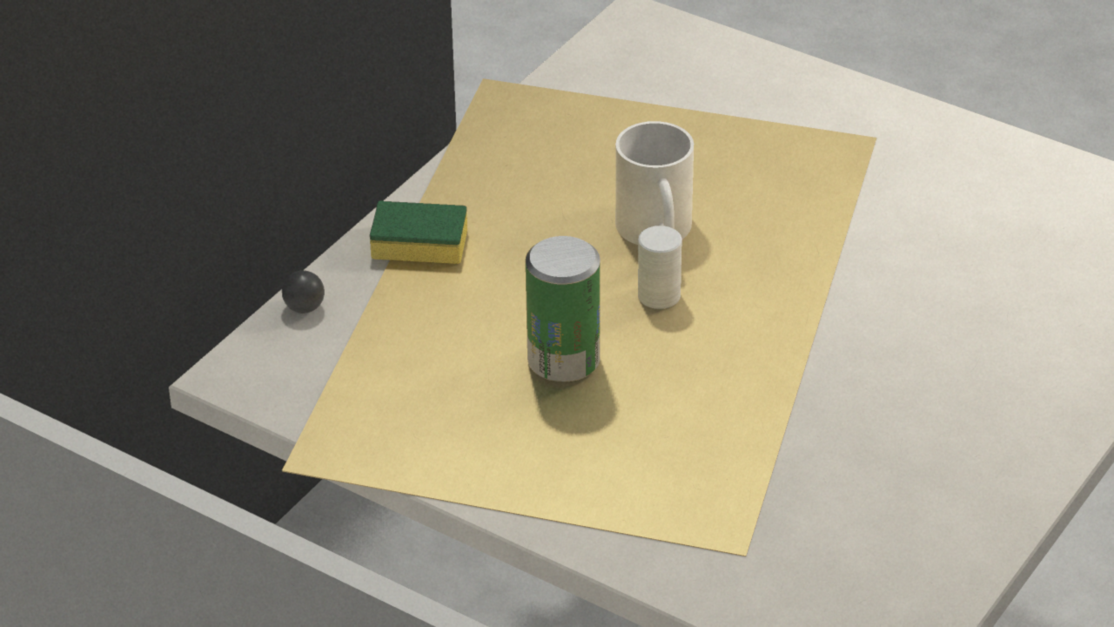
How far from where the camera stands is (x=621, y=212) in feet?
8.585

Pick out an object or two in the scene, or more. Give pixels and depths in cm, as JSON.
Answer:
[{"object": "can", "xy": [563, 308], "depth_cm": 241.2}, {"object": "mug", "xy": [654, 178], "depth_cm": 256.9}]

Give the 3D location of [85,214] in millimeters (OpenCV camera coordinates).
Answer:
(-462, -97, 2692)

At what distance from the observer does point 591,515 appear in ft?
7.674

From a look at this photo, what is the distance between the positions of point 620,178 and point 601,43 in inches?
13.17

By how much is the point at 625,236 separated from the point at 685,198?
0.071 metres

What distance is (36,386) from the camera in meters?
2.722

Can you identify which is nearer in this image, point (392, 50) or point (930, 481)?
point (930, 481)

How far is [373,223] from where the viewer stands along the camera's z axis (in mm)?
2606

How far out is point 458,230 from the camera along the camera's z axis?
8.519 feet

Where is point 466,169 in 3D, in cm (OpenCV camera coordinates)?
(-8.9, -14.3, 272.0)

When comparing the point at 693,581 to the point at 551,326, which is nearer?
the point at 693,581

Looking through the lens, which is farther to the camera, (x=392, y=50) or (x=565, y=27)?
(x=565, y=27)

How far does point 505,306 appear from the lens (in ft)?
8.385

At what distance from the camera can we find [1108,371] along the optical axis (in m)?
2.478

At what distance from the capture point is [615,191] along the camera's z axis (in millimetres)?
2623

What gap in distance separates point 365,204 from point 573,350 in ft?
2.471

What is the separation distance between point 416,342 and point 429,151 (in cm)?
74.1
